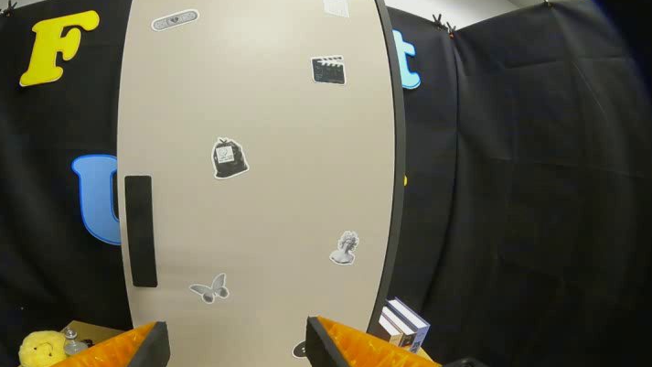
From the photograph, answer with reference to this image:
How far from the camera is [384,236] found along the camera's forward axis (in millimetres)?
372

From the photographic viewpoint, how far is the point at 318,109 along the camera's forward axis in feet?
1.087

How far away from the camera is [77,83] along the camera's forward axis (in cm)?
60.9

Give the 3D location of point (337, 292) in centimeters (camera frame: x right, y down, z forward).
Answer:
(2.2, 15.5, 35.8)

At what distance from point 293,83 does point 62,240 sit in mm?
843

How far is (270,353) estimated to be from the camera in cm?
33.8

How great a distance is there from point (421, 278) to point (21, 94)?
64.76 inches

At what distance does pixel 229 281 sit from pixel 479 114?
3.746 feet

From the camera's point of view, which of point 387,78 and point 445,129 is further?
point 445,129

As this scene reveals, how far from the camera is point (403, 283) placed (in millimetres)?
1111

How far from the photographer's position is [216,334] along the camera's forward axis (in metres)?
0.309

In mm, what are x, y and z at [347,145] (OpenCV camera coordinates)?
(27, -50, 346)

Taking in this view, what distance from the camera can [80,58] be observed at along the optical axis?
0.601 m

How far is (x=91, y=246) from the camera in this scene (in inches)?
25.68

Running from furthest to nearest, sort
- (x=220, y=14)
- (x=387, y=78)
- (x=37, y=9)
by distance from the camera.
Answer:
(x=37, y=9)
(x=387, y=78)
(x=220, y=14)

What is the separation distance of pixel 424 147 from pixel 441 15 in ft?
2.460

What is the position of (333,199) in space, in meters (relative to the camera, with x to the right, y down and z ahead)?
(0.009, 0.021, 0.343)

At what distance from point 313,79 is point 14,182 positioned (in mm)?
911

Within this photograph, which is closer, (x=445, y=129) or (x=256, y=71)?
(x=256, y=71)

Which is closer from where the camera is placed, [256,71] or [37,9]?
[256,71]

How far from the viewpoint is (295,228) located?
1.082 feet

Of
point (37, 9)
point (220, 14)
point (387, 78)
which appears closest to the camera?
point (220, 14)

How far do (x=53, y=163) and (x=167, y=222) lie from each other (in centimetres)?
70.0
